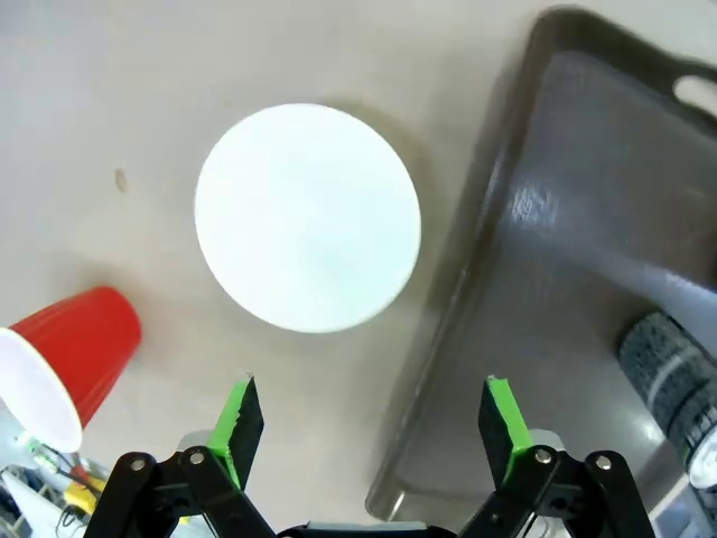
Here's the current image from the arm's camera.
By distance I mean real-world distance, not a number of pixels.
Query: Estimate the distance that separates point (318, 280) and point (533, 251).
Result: 12.8 cm
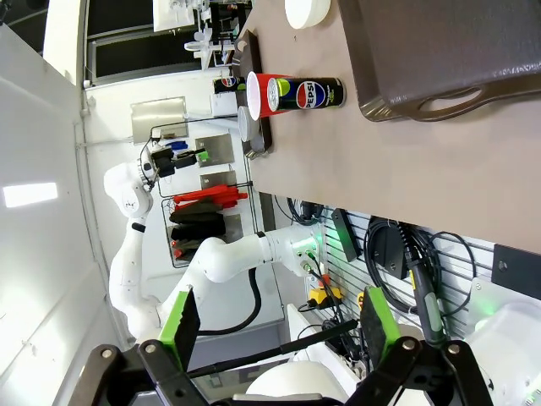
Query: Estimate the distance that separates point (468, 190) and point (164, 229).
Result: 440.5 cm
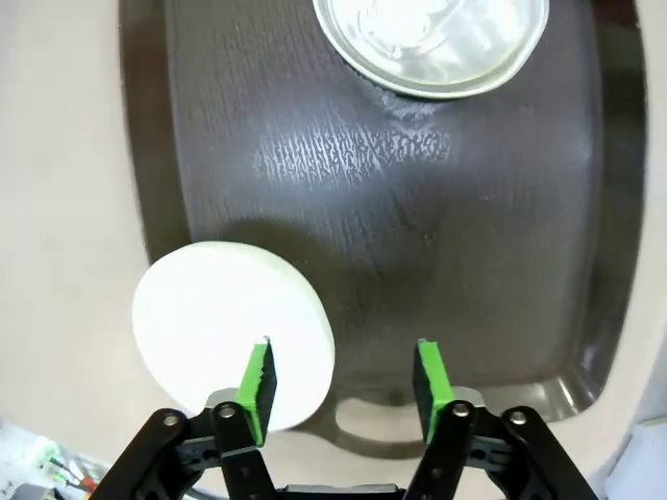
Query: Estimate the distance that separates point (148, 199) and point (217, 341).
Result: 9.0 cm
